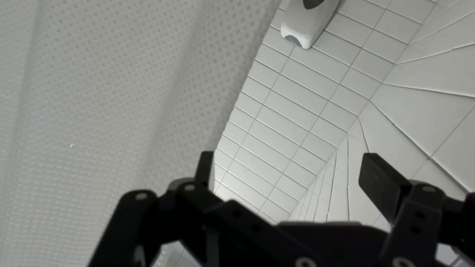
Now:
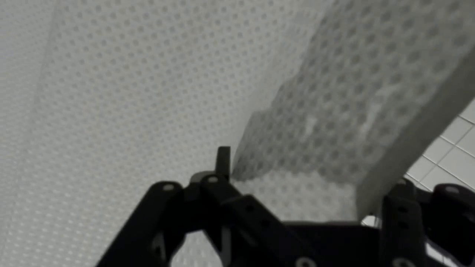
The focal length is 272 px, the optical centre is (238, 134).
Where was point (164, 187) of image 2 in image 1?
on the gripper
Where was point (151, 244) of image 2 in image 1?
on the gripper
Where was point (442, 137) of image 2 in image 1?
[341, 61]
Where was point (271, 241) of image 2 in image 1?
on the gripper
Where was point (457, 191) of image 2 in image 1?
on the gripper
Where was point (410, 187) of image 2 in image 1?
on the gripper
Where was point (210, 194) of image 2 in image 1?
on the gripper
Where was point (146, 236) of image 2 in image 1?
on the gripper
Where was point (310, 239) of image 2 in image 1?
on the gripper
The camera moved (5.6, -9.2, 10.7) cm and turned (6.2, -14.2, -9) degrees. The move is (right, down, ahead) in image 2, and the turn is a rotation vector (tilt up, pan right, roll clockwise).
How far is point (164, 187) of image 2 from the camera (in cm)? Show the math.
Match in image 1: it moves with the camera, so can't triangulate
Depth ≈ 11.2 cm
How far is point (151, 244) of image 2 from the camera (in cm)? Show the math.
Match in image 1: it moves with the camera, so can't triangulate
Depth ≈ 8.5 cm
